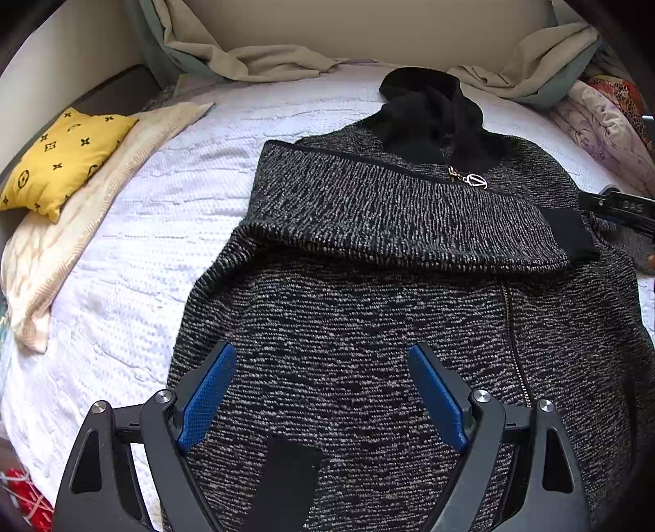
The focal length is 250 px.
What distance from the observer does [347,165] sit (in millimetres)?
252

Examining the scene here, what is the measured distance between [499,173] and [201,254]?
14.93 inches

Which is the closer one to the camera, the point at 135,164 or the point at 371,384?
the point at 371,384

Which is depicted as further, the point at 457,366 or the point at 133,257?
the point at 133,257

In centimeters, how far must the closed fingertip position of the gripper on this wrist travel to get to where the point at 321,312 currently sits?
4.6

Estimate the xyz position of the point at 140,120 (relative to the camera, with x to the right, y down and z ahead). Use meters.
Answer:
(-0.473, -0.412, 0.432)

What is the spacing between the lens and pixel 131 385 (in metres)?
0.156

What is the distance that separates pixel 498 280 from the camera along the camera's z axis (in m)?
0.166

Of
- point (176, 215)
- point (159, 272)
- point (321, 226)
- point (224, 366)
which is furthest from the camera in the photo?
point (176, 215)

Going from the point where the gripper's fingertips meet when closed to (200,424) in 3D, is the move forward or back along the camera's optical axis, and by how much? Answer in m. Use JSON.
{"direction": "back", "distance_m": 0.061}

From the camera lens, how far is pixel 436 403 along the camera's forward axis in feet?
0.257

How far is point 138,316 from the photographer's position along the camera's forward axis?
0.634 feet

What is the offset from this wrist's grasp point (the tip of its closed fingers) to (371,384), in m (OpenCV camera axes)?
(0.033, 0.032, 0.016)

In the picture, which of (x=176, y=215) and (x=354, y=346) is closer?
(x=354, y=346)

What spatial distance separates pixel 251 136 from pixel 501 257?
1.262 ft

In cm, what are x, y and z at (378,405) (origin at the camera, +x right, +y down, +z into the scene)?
(3.6, 8.0, 13.9)

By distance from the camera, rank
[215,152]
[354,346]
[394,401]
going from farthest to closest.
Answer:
[215,152], [354,346], [394,401]

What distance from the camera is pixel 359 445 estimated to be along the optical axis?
0.417 ft

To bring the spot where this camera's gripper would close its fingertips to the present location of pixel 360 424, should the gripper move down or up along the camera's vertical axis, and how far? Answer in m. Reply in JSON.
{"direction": "down", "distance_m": 0.056}

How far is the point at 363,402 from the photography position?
14.1 cm

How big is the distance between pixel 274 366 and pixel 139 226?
0.279 m

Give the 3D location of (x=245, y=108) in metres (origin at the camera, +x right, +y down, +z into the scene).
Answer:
(-0.159, -0.360, 0.428)

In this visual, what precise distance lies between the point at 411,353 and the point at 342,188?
0.179 m

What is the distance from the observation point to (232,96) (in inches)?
19.12

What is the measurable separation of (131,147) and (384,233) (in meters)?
0.563

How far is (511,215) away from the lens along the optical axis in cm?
21.0

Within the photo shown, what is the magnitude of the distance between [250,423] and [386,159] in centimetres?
29.9
